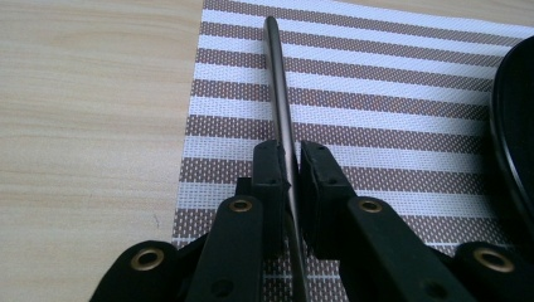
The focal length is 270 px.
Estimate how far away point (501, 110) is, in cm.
12.2
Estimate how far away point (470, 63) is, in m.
0.177
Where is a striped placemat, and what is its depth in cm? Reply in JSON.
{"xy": [389, 69], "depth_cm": 16.4}
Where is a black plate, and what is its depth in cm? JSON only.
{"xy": [513, 97], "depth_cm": 13.1}
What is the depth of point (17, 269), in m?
0.093
